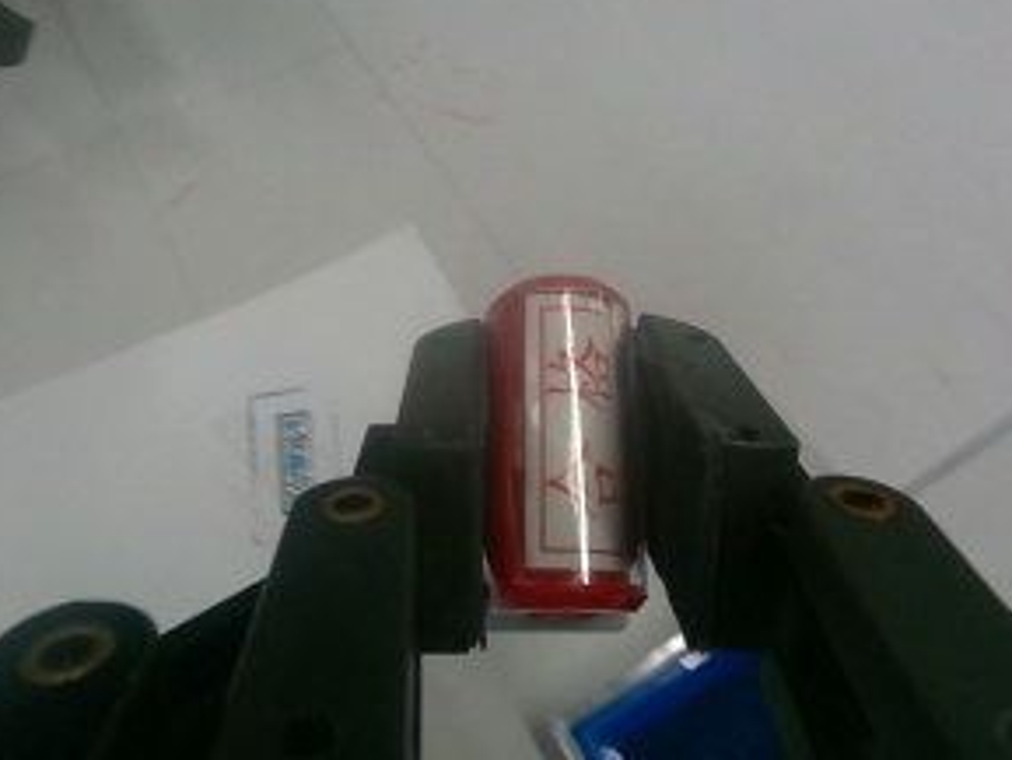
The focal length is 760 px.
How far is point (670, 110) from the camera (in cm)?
27.4
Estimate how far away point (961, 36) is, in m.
0.294
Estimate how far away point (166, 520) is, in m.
0.200
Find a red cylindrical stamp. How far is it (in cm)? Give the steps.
Position in the image: (562, 492)
Edges: (550, 277), (567, 609)
Size in the image = √((567 − 550)² + (609 − 277)²) = 332 px
True size ≈ 4.1 cm
Distance = focal length × true size ÷ size in the image = 760 × 4.1 ÷ 332 = 9.4 cm
